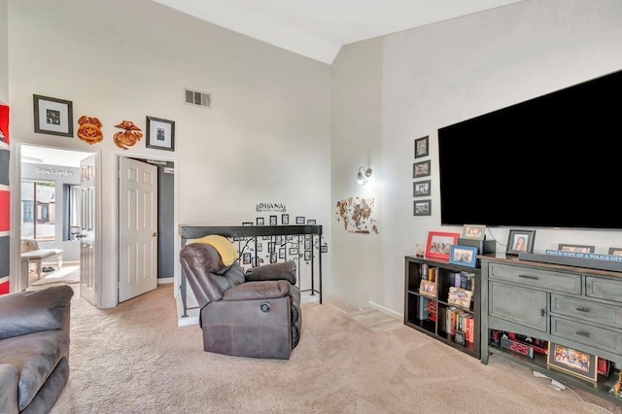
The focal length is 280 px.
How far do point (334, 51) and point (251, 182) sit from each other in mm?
2806

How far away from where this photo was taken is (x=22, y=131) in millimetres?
3096

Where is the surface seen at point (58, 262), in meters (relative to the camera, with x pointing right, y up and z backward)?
(-5.36, -1.19, -5.86)

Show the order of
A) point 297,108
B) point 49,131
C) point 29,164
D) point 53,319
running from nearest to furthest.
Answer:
point 53,319 < point 49,131 < point 297,108 < point 29,164

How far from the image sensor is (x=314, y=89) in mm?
5008

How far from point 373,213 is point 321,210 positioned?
126 cm

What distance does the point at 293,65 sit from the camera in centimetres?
480

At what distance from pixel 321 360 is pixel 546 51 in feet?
10.1

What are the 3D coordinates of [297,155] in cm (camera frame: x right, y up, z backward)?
(-23, 89, -482)

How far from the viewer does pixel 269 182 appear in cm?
455

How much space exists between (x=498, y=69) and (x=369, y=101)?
178 cm

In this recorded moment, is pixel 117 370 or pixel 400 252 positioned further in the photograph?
pixel 400 252

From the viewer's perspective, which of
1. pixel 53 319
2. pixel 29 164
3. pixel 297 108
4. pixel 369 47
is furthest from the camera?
pixel 29 164

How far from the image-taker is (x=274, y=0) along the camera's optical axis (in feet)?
12.0

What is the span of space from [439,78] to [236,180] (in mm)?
3030

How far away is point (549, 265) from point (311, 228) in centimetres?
249

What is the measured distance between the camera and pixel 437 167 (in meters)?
3.06

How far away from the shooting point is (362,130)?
4.23 m

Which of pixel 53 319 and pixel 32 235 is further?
pixel 32 235

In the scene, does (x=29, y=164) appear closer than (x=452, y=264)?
No

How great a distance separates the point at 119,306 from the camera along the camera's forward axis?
3582 mm

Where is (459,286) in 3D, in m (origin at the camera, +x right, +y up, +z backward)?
(1.39, -0.74, -2.59)

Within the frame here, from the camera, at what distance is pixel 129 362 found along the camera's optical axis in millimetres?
2215
